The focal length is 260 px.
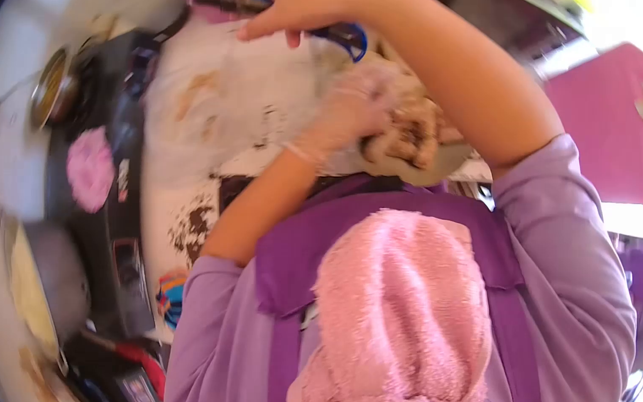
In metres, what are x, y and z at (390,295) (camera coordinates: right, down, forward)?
(0.036, 0.051, 0.130)

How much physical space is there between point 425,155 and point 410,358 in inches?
15.66

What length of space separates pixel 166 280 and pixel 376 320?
53.8 cm

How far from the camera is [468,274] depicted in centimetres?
12.6

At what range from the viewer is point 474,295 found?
0.119 meters

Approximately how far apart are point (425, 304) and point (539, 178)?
151 mm

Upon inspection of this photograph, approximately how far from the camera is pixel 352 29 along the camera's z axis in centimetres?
19.7

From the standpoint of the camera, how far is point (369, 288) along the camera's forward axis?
11.1cm

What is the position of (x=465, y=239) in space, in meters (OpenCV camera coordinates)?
(0.104, 0.028, 0.166)

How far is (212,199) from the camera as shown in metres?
0.498

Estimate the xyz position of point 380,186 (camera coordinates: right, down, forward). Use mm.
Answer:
(80, -21, 347)

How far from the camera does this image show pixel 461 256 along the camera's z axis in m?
0.135

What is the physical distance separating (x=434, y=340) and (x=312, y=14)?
21.2 centimetres

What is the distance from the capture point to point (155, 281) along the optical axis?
20.89 inches

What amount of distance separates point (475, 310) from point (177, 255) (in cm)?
57.0

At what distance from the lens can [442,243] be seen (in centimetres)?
14.2

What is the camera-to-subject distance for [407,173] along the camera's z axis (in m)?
0.438
